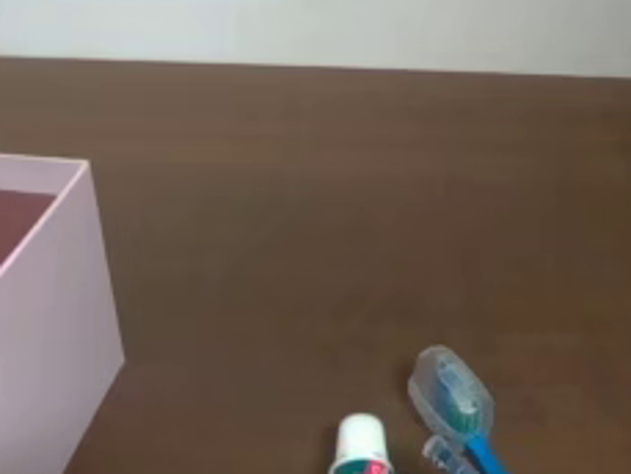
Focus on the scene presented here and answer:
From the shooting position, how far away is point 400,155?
515mm

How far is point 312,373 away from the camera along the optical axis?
364 mm

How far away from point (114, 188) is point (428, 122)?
192 millimetres

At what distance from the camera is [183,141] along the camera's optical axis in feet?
1.752

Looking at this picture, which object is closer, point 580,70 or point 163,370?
point 163,370

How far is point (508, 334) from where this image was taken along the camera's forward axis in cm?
37.9

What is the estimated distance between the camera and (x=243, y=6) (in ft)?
2.006

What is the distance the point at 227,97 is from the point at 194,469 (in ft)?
1.027

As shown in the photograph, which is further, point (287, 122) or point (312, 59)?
point (312, 59)

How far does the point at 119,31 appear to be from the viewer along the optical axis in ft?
2.080

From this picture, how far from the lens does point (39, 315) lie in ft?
0.963

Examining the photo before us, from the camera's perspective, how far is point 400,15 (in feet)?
1.972

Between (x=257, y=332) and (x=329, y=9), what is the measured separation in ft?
0.968

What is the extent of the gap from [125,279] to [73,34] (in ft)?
0.937

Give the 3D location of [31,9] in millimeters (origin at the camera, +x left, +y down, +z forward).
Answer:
(196, -159, 632)

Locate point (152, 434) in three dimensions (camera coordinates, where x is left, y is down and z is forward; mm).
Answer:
(58, 71, 340)

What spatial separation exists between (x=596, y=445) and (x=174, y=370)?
0.166 m

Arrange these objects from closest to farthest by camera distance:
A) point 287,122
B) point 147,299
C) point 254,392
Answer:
1. point 254,392
2. point 147,299
3. point 287,122

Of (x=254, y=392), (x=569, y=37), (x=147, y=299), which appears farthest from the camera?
(x=569, y=37)

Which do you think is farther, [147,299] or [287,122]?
[287,122]

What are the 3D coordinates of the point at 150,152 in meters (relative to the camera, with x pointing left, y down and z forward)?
(0.094, -0.049, 0.525)

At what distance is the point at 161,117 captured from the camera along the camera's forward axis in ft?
1.849

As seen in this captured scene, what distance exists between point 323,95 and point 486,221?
17.8cm
